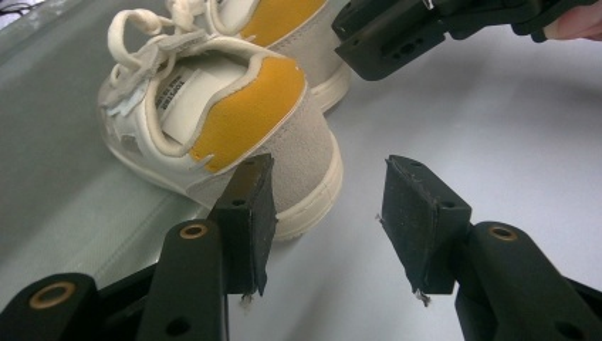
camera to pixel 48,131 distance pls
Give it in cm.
Approximately 21.0 cm.

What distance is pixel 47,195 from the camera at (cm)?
18.4 cm, roughly.

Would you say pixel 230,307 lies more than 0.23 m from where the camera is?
no

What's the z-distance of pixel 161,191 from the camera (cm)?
Estimated at 17.6 cm.

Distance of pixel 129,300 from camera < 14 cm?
yes

